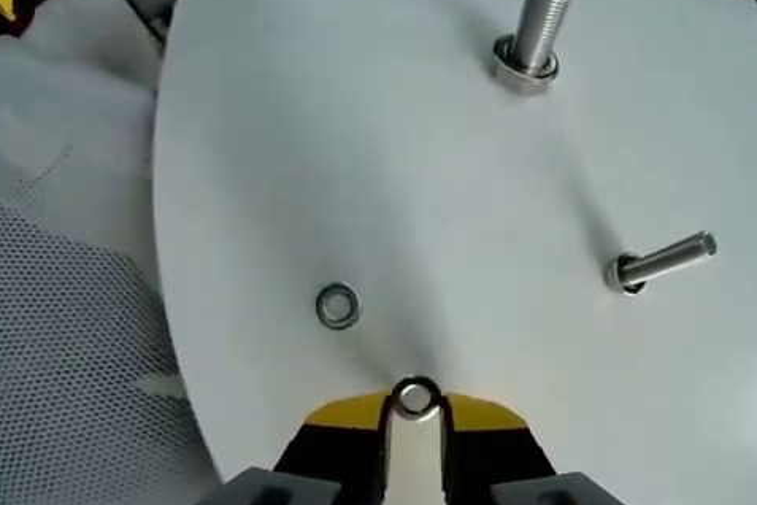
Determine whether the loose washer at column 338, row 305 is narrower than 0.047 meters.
yes
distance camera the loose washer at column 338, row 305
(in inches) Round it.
Looks like 5 inches.
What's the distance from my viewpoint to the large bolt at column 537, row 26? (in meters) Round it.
It's roughly 0.12 meters from the lens.
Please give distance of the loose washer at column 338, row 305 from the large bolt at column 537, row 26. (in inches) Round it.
About 6 inches, straight-line.
